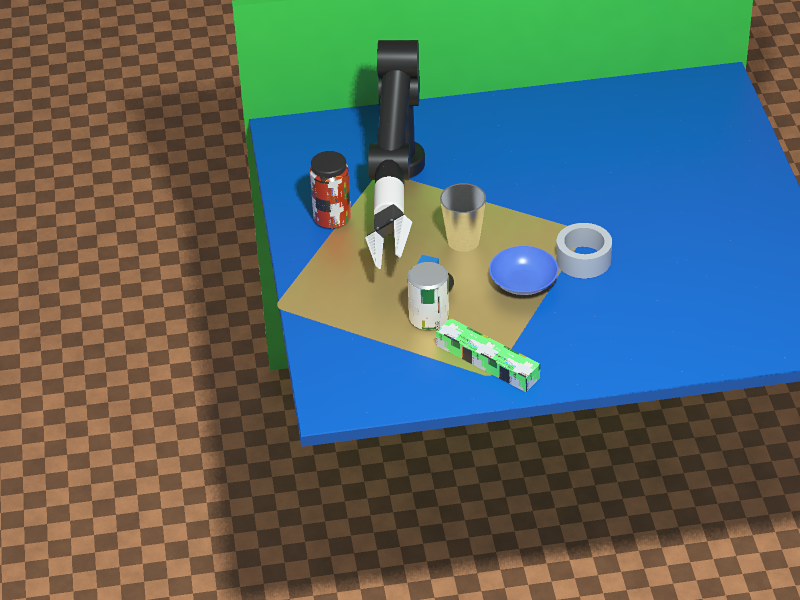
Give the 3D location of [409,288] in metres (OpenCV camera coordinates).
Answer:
(0.017, -0.021, 3.767)

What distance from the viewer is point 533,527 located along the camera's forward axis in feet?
14.514

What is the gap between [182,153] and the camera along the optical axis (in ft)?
17.704

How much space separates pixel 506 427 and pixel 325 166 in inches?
37.77

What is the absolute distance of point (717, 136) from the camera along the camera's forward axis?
13.805 ft

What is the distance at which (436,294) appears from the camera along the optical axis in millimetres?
3751

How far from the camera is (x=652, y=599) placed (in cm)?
427.2

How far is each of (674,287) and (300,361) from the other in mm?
718

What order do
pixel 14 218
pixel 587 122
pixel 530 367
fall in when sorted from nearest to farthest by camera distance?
pixel 530 367, pixel 587 122, pixel 14 218

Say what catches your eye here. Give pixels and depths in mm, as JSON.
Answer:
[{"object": "bowl", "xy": [523, 270], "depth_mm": 3920}]

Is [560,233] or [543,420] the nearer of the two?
[560,233]

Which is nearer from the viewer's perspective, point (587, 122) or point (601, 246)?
point (601, 246)

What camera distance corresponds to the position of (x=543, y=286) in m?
3.877

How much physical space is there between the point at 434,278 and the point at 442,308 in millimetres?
64

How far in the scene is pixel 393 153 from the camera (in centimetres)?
397.8

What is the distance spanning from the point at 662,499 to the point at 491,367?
2.999 ft

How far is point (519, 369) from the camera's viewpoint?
3.678 metres

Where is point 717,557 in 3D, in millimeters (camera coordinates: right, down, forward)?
(667, 541, 4349)
